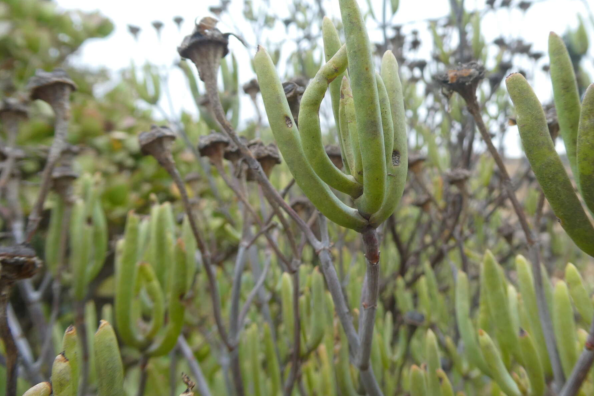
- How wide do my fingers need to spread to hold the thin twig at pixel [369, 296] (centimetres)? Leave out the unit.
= 0.3
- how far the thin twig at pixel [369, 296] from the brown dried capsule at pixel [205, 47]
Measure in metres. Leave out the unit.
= 0.076
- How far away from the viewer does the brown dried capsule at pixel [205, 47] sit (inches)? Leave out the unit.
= 5.6
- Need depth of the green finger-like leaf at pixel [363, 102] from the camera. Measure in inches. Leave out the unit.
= 3.7
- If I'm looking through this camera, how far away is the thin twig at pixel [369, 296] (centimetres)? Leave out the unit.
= 11.7
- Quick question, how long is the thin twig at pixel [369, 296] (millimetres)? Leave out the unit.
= 30
